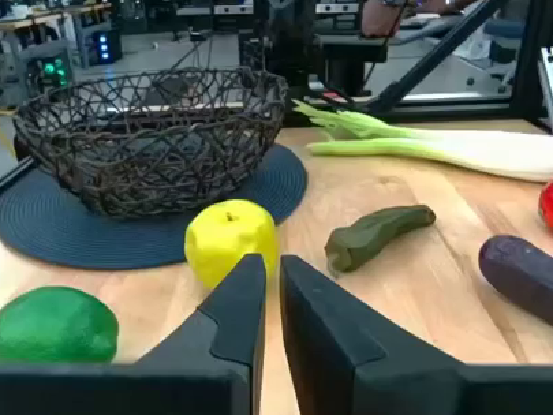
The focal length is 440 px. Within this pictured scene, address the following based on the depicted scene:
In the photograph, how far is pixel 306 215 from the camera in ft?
1.51

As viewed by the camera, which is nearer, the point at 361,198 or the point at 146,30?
the point at 361,198

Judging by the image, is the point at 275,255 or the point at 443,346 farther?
the point at 275,255

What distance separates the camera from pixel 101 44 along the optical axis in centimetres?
517.5

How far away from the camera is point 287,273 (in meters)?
0.10

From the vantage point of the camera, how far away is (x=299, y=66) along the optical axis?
68.6cm

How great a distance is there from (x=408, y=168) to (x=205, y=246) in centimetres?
33.6

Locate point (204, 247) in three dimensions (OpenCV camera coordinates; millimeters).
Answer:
(-53, 29, 315)

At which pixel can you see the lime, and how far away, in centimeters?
(51, 329), 23.4 centimeters

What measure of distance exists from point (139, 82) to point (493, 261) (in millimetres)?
465

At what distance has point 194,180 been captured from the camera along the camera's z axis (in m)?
0.42

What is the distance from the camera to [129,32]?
5.37m

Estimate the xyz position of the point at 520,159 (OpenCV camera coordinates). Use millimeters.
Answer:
(270, -54, 521)

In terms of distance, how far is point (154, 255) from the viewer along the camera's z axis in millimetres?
391

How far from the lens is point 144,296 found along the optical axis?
34.7 centimetres

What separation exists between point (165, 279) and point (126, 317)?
5.2cm

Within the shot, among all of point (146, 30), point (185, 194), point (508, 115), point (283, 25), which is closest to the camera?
point (185, 194)

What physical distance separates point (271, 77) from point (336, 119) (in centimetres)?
16.1
